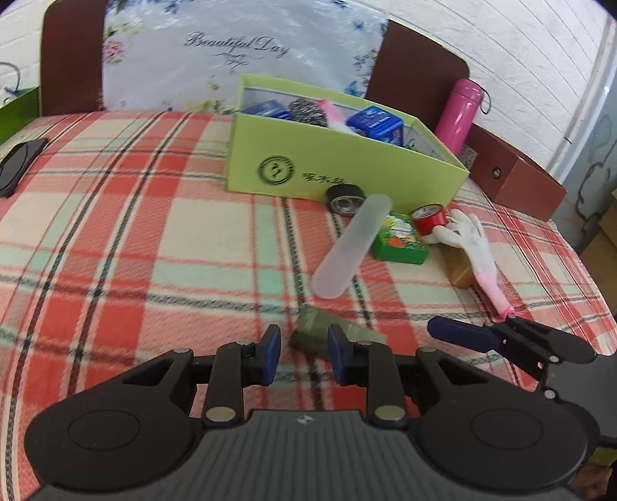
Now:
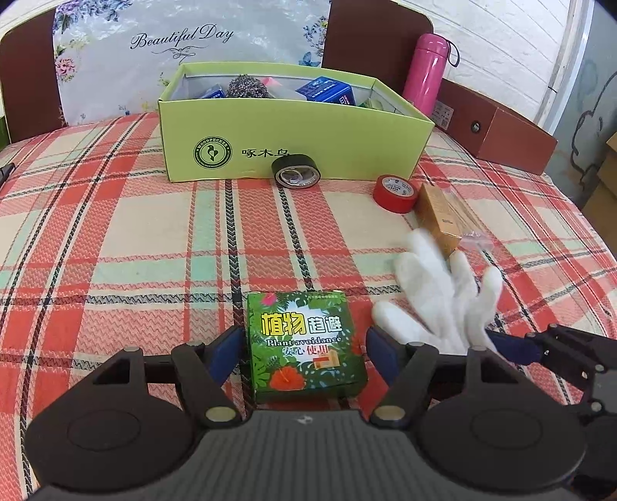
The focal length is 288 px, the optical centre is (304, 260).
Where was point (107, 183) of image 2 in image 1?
[158, 179]
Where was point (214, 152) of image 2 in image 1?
[277, 171]
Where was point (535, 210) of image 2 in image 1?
[540, 255]
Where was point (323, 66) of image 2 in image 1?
[366, 96]
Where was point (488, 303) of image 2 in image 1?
hidden
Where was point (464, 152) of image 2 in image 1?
[483, 196]
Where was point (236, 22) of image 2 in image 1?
[293, 40]
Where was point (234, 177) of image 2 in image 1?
[289, 196]
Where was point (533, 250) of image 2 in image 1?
[537, 293]
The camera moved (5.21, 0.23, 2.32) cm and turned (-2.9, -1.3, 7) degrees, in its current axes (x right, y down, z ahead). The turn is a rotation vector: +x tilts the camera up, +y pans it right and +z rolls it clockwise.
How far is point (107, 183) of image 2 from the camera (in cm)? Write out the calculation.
In image 1: (158, 179)
Lens distortion: too large to triangulate
Depth ≈ 24.7 cm
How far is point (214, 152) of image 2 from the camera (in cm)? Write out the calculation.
In image 1: (277, 171)
Lens distortion: too large to triangulate
Depth ≈ 24.4 cm
